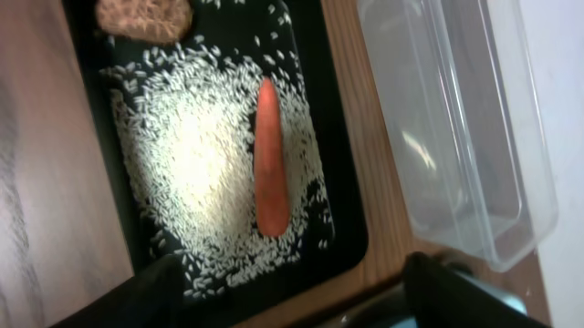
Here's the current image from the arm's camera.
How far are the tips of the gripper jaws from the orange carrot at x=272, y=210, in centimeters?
Approx. 14.8 cm.
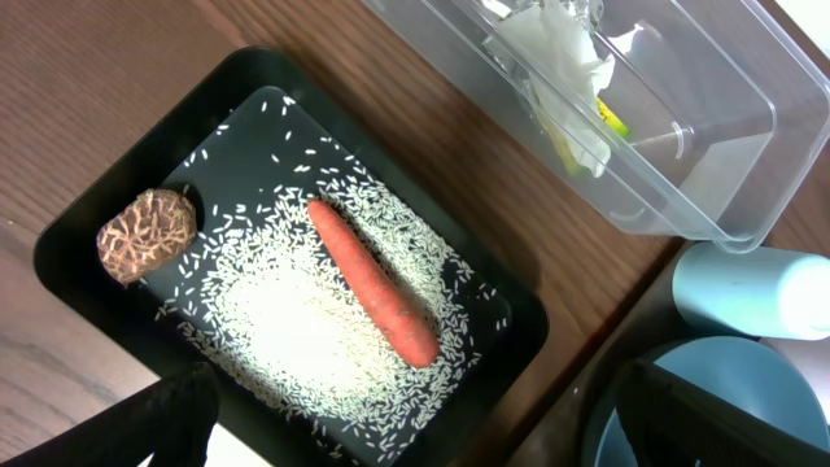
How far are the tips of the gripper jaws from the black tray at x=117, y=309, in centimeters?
Approx. 25.1 cm.
